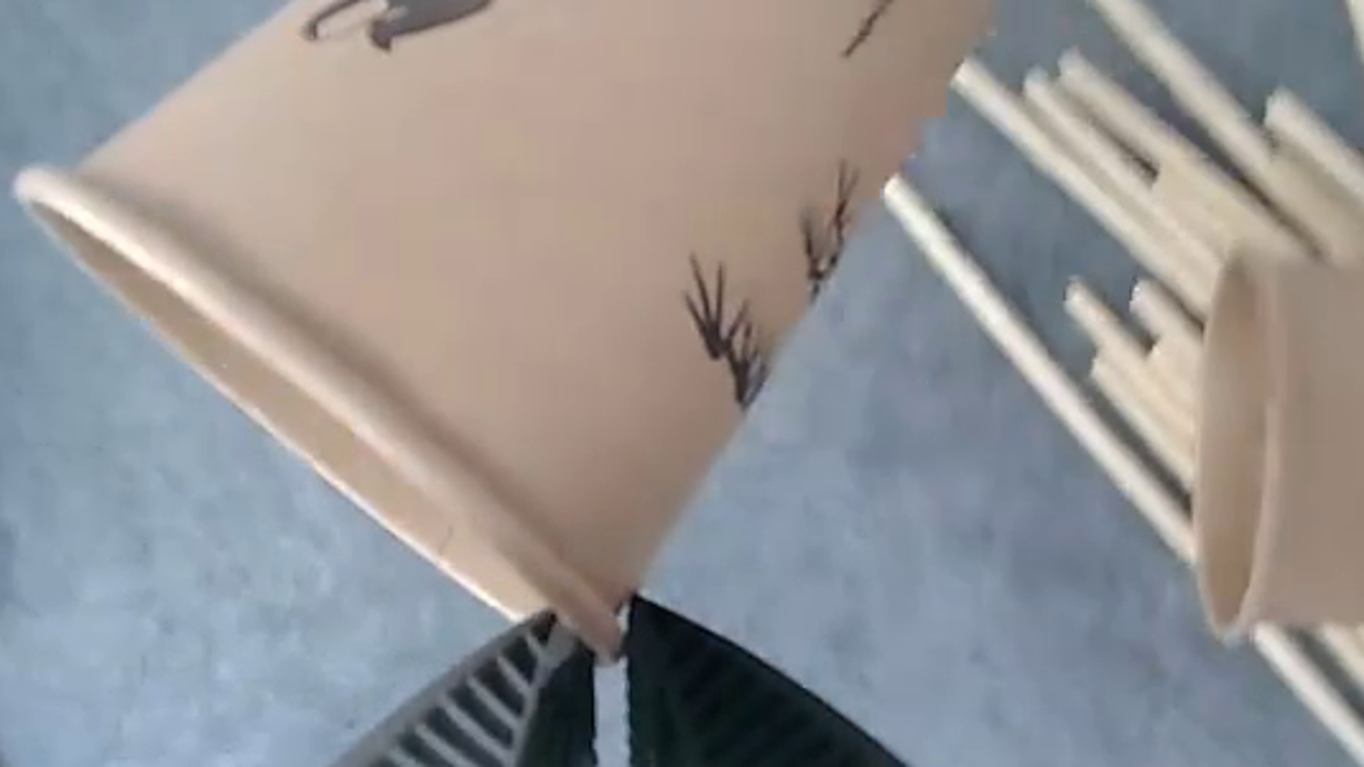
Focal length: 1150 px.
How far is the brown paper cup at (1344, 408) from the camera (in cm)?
20.7
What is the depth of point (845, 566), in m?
0.295
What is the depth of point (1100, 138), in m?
0.273
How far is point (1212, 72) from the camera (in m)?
0.266
